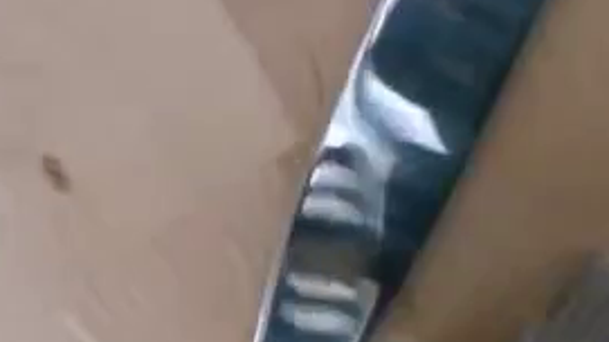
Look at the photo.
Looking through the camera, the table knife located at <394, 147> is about 3.8 in away.
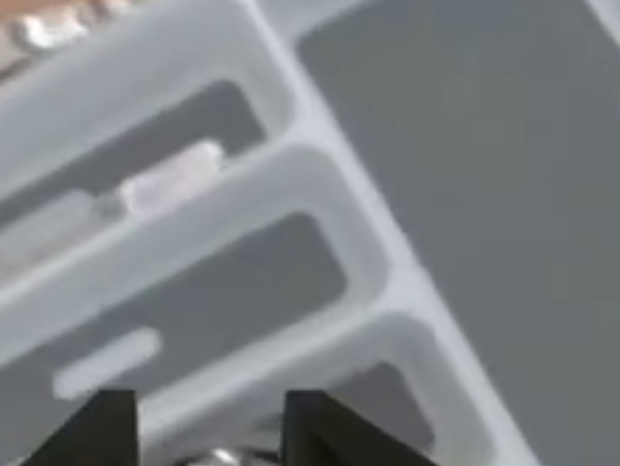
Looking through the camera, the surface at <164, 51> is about 12.2 in away.
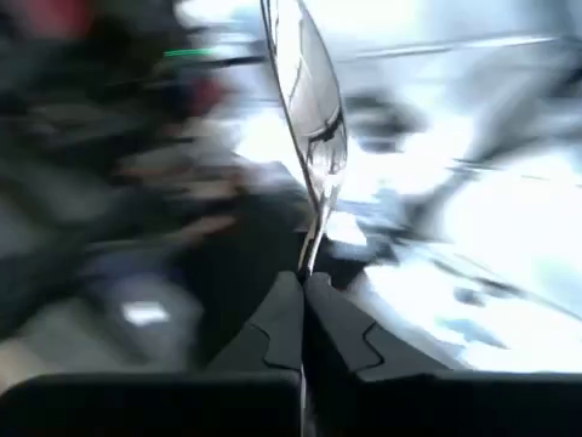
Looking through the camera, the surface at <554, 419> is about 1.5 in away.
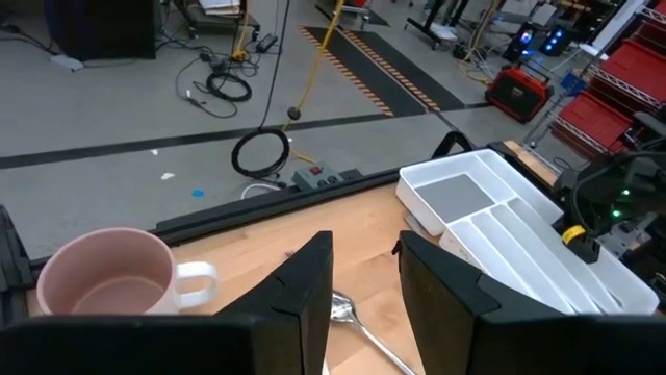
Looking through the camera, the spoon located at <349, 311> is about 15.9 in away.
